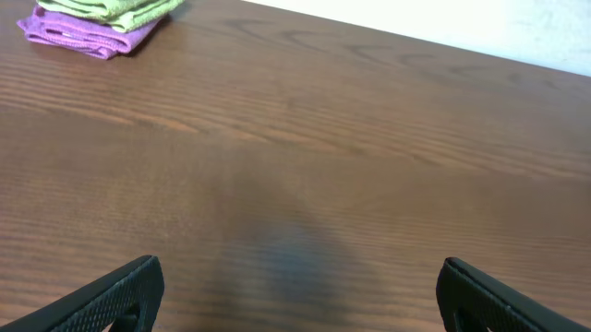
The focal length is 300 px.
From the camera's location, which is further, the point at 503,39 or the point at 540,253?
the point at 503,39

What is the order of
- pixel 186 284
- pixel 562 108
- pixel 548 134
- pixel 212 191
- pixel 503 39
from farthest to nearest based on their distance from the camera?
pixel 503 39 → pixel 562 108 → pixel 548 134 → pixel 212 191 → pixel 186 284

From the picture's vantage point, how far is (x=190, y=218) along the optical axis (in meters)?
0.242

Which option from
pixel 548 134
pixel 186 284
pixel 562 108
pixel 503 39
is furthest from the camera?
pixel 503 39

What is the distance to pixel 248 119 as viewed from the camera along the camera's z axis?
0.334 meters

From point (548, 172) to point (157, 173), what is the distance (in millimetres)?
472

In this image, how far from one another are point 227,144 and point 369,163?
15.3cm

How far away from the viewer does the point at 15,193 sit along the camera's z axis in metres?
0.223

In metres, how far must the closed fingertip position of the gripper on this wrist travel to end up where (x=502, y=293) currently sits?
0.055

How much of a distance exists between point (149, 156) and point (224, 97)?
0.382 feet

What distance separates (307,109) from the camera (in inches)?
14.49

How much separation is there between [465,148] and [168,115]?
0.362 m

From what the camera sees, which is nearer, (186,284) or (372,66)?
(186,284)

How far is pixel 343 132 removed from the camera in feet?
1.160

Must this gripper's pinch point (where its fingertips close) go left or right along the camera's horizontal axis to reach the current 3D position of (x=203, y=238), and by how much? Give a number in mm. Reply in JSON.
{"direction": "left", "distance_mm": 72}

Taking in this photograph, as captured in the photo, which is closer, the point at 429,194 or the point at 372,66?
the point at 429,194

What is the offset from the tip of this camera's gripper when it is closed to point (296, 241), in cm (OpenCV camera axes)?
(0.0, 2.8, 15.4)

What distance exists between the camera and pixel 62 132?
0.880 feet

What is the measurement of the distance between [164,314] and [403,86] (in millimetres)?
423

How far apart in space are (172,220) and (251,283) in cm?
8.0

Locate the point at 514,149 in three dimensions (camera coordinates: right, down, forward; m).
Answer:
(0.299, -0.023, 0.409)

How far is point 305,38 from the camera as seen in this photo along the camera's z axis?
1.615 ft

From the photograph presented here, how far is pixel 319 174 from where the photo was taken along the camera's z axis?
303 mm

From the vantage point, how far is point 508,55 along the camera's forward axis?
2.114 ft

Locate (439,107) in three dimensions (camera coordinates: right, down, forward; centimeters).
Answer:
(20.8, -8.7, 43.9)

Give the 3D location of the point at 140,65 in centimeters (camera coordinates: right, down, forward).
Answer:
(-18.7, -12.0, 35.4)

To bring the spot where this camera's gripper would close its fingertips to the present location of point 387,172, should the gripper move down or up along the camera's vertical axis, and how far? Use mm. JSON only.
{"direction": "up", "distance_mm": 27}
